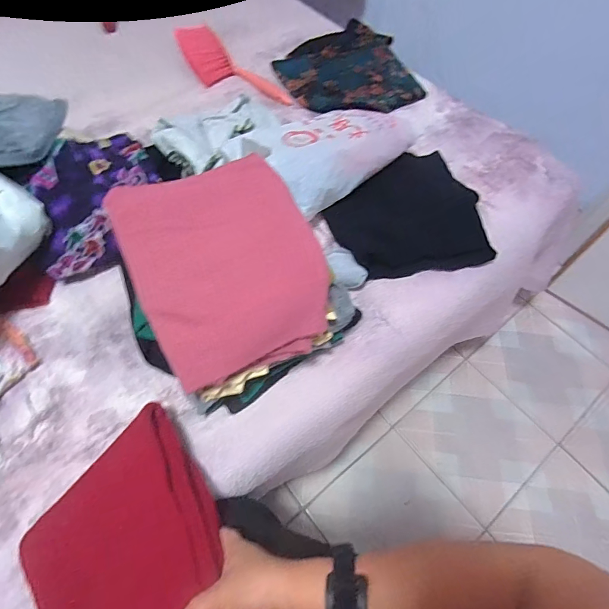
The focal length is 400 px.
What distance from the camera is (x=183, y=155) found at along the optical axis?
0.786 meters

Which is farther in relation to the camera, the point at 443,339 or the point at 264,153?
the point at 443,339

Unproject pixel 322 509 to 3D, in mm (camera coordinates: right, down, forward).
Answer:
(41, 469, 908)

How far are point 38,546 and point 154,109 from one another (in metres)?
0.898

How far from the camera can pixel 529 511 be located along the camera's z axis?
0.912m

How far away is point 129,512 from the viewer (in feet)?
1.453

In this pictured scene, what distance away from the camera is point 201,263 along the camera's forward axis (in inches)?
20.24

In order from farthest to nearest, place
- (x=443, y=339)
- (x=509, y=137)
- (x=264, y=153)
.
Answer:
(x=509, y=137), (x=443, y=339), (x=264, y=153)

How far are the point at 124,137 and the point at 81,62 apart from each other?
44.7 cm

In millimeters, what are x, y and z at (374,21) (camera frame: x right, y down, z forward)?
(237, -953, 1339)

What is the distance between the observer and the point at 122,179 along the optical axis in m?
0.704

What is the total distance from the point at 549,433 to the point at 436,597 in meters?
0.856

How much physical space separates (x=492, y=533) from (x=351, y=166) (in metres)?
0.851

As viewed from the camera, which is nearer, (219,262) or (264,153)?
(219,262)

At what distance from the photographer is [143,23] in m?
1.140

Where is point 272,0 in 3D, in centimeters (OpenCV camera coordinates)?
(-10.1, -95.1, 124.2)

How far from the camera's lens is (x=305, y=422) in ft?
1.966

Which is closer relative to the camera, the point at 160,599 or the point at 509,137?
the point at 160,599

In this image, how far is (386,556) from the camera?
34.6cm

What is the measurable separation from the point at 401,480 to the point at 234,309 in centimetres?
67.4

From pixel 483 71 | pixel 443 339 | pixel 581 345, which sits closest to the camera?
pixel 443 339

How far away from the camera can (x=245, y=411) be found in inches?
22.60

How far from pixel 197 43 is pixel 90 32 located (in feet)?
1.193
